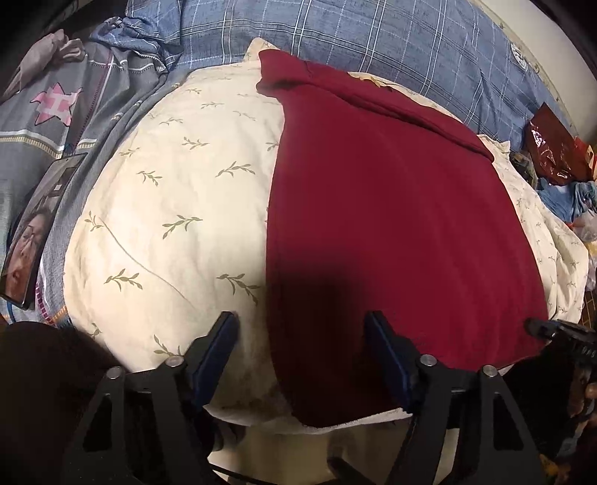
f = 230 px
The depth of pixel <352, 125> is 7.4 in.
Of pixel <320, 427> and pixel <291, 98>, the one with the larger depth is pixel <291, 98>.
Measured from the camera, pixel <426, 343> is 4.7 in away.
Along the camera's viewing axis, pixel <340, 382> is 4.1 in out.
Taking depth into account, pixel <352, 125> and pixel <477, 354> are 8.7 in apart.
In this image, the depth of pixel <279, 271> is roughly 4.8 in.
